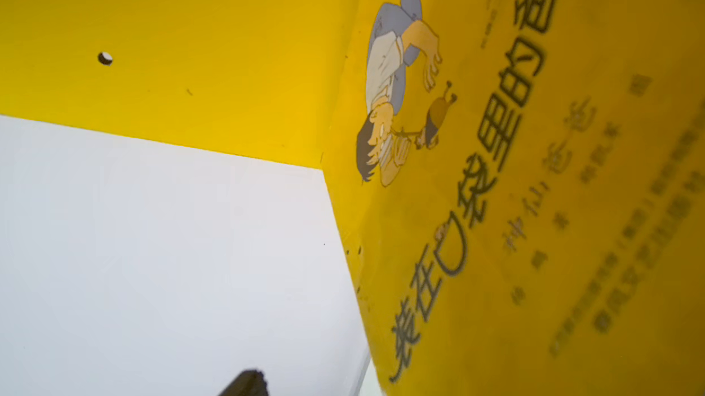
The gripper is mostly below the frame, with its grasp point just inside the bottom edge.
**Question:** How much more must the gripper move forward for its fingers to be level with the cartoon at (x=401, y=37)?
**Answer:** 11.0 cm

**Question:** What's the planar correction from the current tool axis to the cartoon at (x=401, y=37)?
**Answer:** Right 0.1 cm / up 6.1 cm

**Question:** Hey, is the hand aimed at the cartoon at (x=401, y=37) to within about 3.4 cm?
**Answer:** No

